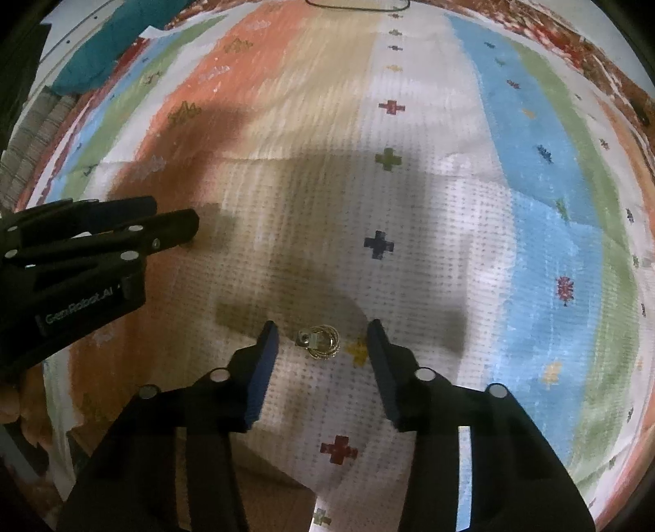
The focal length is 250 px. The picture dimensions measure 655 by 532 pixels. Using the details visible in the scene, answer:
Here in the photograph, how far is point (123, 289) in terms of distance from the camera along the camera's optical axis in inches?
2.26

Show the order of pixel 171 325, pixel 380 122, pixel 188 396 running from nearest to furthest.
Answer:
pixel 188 396 < pixel 171 325 < pixel 380 122

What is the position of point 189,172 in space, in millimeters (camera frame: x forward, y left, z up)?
(160, 104, 73)

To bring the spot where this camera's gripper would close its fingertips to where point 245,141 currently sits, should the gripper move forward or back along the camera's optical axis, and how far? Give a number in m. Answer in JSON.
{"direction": "forward", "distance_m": 0.032}

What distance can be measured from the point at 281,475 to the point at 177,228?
15.0cm

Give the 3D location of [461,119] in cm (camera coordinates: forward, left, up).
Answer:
(15.0, -10.4, 11.5)

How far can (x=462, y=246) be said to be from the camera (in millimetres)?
127

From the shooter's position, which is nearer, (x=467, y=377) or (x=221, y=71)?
(x=467, y=377)

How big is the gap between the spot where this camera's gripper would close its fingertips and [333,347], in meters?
0.007

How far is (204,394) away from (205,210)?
4.77 inches

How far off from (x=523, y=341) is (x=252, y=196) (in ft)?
0.620

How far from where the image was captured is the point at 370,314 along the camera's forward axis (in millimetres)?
125

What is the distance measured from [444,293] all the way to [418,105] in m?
0.143

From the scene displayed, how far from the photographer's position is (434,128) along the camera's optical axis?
5.85 inches

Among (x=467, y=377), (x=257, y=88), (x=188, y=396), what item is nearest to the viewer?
(x=188, y=396)

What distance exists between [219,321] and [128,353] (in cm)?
8.3

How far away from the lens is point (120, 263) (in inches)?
2.30

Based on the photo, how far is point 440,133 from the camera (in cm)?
14.7

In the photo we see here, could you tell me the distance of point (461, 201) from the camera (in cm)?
13.2

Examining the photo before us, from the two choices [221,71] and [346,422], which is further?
[221,71]

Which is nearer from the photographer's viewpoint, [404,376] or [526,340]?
[404,376]

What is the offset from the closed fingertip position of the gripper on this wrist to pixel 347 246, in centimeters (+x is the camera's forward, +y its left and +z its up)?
(0.6, -1.0, 4.8)

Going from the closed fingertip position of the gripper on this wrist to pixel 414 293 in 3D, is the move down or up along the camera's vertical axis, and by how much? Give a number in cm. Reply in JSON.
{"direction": "up", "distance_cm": 2.3}

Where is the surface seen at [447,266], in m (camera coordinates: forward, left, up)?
(0.126, -0.065, 0.001)

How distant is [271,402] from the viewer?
11.9 cm

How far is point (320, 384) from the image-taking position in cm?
12.0

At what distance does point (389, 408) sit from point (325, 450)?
6.5cm
